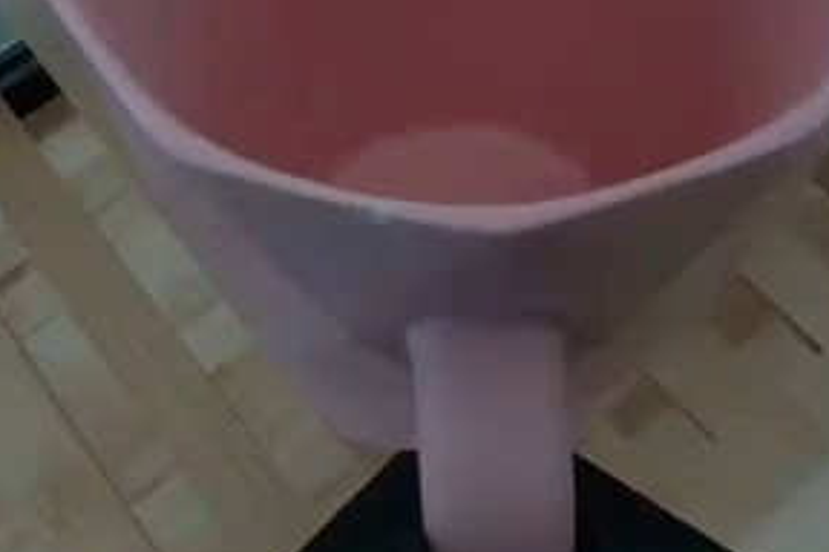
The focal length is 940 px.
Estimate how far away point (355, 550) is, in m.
0.078
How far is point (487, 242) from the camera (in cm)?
7.4
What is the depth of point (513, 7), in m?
0.142
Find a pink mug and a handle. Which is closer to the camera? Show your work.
Pink mug: at (485, 38), depth ≈ 14.8 cm
Handle: at (485, 366), depth ≈ 8.7 cm
Comparison: 8.7 < 14.8
Closer to the camera: handle
